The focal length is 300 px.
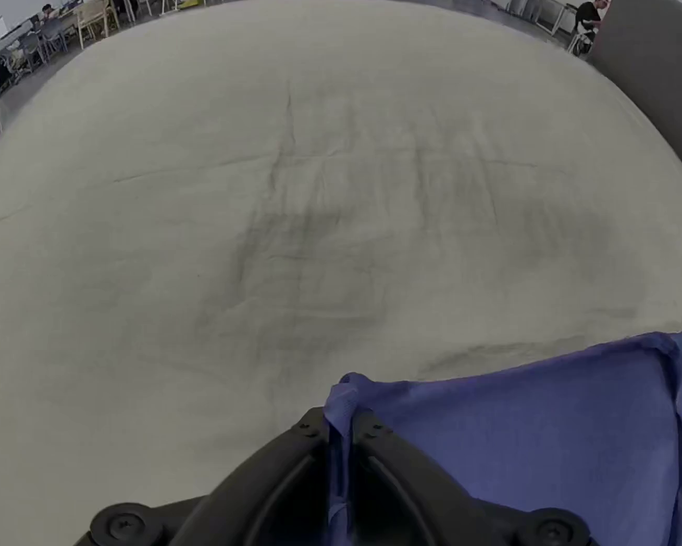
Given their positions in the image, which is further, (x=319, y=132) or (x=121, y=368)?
(x=319, y=132)

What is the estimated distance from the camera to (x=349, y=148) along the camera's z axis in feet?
0.88

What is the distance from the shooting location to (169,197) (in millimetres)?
233

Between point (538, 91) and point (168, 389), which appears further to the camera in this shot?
point (538, 91)

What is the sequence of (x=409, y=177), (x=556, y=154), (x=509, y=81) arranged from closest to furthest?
1. (x=409, y=177)
2. (x=556, y=154)
3. (x=509, y=81)

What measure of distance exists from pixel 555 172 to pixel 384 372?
0.31m

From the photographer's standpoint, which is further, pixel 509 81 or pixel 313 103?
pixel 509 81

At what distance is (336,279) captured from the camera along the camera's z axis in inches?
7.98

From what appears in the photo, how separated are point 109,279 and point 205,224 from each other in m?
0.09

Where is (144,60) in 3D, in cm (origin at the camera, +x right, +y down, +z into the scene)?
(-40.4, -44.4, 41.9)

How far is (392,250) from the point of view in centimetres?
21.6

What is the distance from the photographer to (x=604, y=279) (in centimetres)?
21.7

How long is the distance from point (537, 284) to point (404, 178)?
0.484 feet

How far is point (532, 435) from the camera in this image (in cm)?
12.5

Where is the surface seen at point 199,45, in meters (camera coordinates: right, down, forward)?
(-0.277, -0.450, 0.429)

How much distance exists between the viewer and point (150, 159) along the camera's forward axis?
25.9 cm

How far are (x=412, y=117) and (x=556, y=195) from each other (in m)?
0.18

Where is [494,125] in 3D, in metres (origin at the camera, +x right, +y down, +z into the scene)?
(0.192, -0.187, 0.313)

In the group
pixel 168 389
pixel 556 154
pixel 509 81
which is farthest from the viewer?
pixel 509 81

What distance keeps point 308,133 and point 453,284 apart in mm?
200

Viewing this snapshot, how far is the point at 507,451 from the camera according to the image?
0.12m

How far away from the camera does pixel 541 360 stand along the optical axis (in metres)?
0.18

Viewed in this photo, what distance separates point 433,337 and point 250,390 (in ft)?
0.40
